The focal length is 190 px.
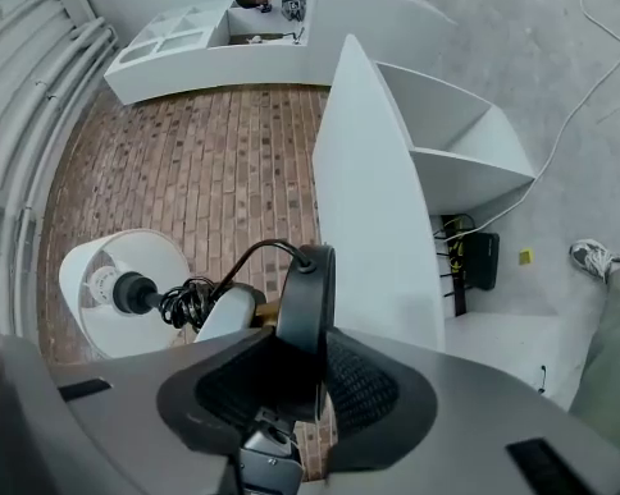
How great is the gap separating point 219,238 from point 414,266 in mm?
750

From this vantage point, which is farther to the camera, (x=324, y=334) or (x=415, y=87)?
(x=415, y=87)

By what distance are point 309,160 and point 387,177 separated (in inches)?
26.85

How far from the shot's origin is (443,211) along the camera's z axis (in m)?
0.819

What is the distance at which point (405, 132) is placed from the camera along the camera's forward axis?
1.114 ft

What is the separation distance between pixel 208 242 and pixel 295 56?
106.4cm

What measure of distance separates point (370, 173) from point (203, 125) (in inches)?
39.38

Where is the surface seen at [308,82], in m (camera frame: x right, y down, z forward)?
(0.004, -0.987, 0.929)

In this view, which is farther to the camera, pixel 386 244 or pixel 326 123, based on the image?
pixel 326 123

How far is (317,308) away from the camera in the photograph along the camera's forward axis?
0.343ft

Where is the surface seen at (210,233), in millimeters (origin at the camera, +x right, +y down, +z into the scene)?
(-435, -58, 783)

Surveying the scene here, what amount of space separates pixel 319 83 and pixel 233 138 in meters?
0.637

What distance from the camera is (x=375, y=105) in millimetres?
320

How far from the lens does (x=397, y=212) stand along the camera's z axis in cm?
31.9

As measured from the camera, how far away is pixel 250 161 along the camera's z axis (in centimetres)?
86.8

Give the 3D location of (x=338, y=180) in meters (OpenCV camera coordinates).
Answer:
(0.093, -0.209, 0.587)

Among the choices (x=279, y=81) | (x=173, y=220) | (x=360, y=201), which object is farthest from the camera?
(x=279, y=81)

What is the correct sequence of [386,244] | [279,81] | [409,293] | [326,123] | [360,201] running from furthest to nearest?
[279,81] > [326,123] > [360,201] > [386,244] > [409,293]

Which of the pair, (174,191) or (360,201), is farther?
(174,191)

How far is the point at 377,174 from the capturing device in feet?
1.201

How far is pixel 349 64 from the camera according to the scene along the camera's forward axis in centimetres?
37.9

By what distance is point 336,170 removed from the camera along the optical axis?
0.600m

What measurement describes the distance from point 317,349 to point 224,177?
927 millimetres
